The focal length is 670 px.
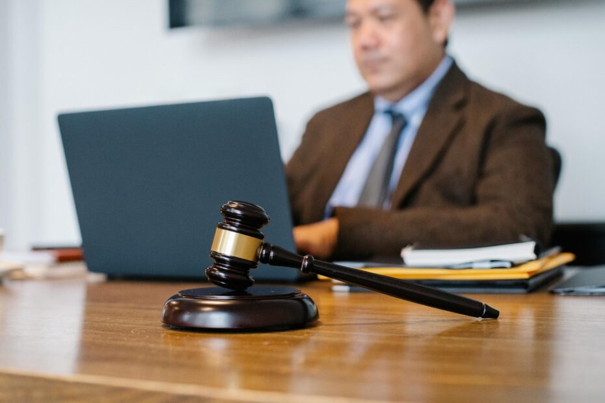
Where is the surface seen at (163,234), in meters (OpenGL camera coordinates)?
(-0.22, -0.05, -1.04)

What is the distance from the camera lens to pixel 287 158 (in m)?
2.58

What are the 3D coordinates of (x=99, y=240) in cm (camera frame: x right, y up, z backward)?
(-33, -6, -111)

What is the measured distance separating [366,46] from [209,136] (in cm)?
104

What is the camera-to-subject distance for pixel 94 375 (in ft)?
1.30

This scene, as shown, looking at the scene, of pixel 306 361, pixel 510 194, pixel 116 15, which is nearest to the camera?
pixel 306 361

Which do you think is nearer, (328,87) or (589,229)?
(589,229)

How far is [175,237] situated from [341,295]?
292 millimetres

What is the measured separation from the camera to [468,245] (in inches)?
37.5

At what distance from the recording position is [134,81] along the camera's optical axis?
9.37ft

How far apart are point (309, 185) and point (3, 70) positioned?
1855 millimetres

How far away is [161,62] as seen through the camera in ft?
9.16

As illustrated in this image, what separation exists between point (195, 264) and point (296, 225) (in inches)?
31.2

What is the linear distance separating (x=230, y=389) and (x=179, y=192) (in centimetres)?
66

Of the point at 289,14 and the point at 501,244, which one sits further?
the point at 289,14

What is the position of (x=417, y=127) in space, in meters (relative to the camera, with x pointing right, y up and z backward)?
(0.30, 0.19, -1.77)

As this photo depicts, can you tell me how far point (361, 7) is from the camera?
187cm

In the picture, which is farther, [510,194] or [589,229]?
[589,229]

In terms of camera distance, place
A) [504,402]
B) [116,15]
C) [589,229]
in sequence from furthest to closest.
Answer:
[116,15]
[589,229]
[504,402]

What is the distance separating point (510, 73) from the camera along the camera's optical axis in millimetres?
2215

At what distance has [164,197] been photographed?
3.32 ft

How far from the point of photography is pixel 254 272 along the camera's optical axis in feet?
3.30

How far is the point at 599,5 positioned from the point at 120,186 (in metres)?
1.68
